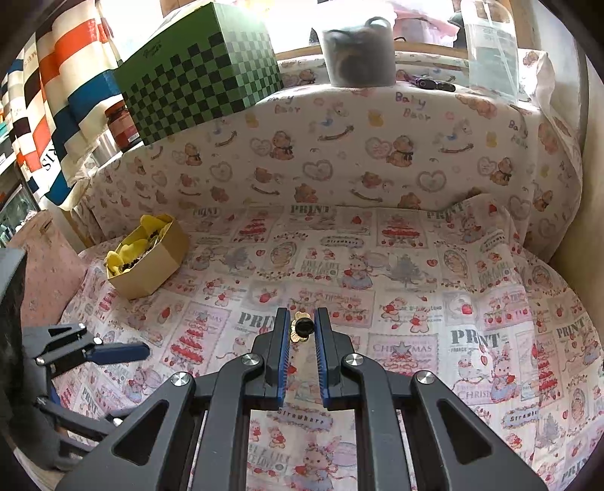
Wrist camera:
Question: what is distance of the green checkered box at (200, 72) to the camera
Roughly is fine.
Answer: 16 centimeters

Question: Estimate the extra distance from the camera to point (217, 148) compared with point (423, 121). Roughly is fine.
Answer: 8 centimeters

Question: Which is closer to the camera if you compare point (358, 313) and point (369, 366)?
Answer: Point (369, 366)

Question: Give me the range from the camera to point (356, 191). Roughly is fine.
Answer: 27 centimeters

Question: Need depth of point (350, 380) from the camera. Roughly is fine.
Answer: 7 centimeters

